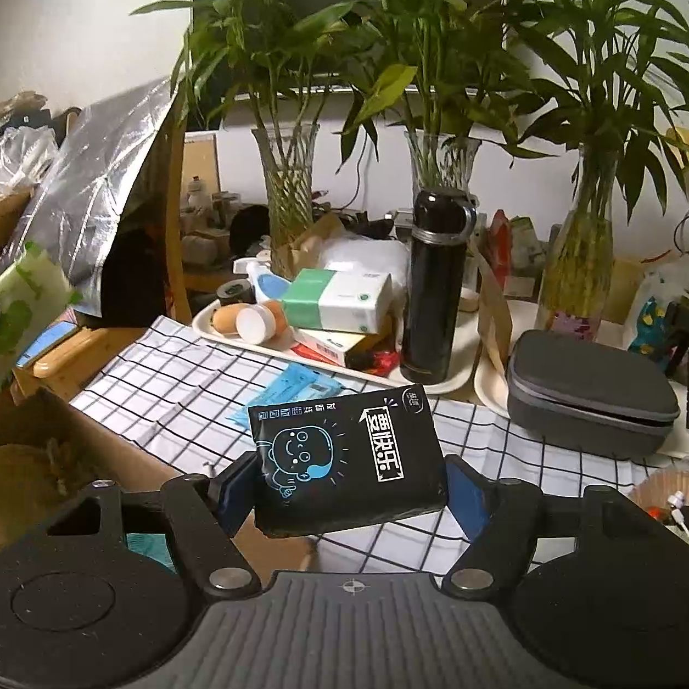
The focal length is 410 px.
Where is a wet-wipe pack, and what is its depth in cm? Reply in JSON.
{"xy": [351, 460], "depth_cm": 12.2}
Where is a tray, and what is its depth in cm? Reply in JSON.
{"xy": [466, 339], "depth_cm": 59.4}
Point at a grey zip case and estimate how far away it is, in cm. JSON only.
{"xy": [592, 398], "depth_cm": 37.3}
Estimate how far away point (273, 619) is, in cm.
4.9
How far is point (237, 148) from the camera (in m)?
1.219
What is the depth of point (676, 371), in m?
0.482
